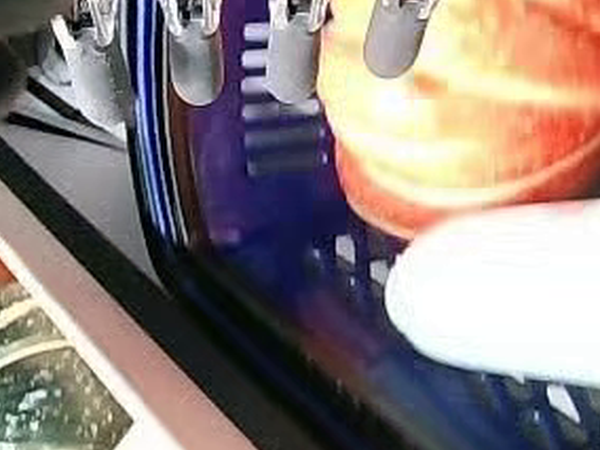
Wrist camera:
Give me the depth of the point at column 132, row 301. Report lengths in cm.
approximately 33.2 cm
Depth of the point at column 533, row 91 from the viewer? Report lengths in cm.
approximately 31.8 cm
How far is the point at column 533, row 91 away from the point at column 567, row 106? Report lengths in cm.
approximately 1.9 cm
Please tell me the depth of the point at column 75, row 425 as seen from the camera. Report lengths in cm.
approximately 28.6 cm
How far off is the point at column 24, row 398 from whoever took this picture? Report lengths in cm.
approximately 29.8 cm
